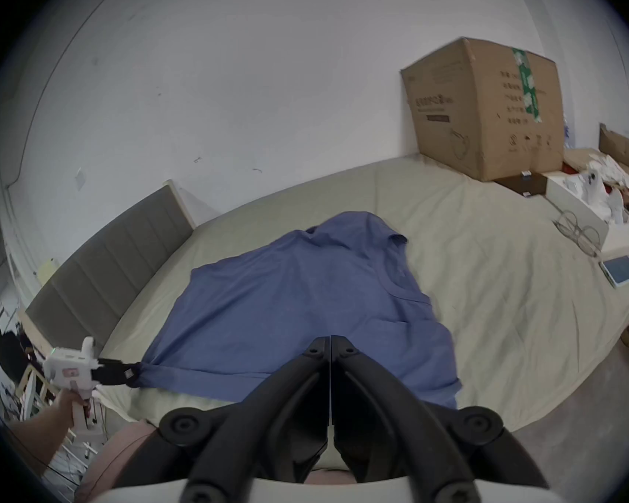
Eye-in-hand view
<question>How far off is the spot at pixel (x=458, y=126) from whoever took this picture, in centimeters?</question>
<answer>56 centimeters</answer>
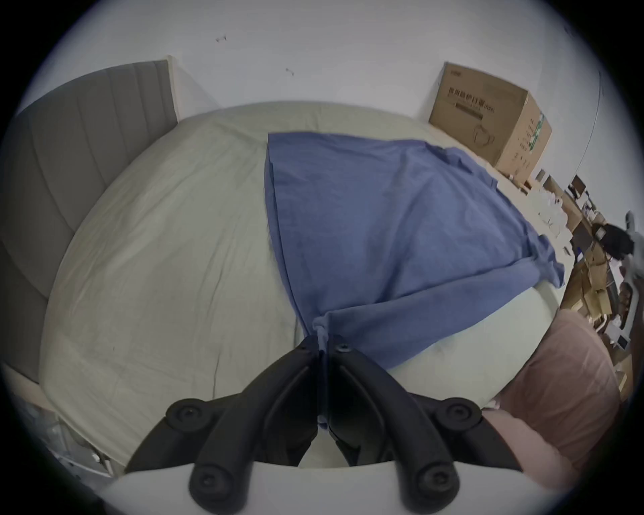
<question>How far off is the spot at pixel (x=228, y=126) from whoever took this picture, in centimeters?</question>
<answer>43 centimeters</answer>
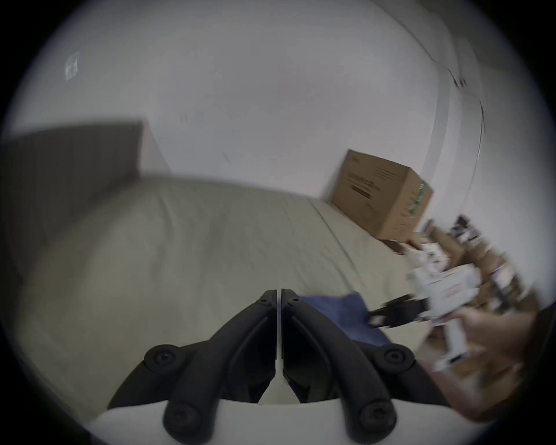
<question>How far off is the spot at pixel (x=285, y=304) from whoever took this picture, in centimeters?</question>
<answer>9 centimeters</answer>
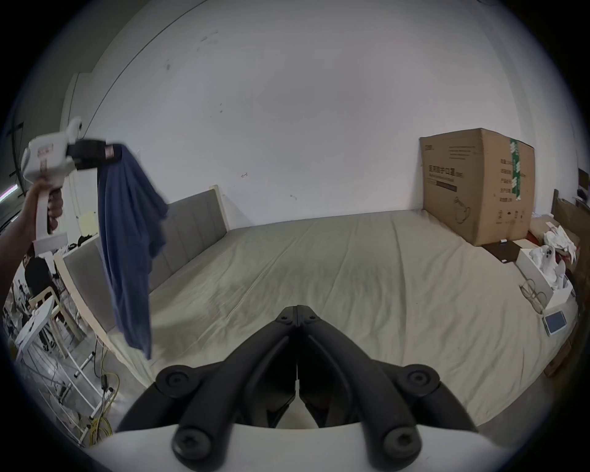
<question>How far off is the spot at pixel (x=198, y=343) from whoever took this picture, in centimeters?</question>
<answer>37 centimeters</answer>
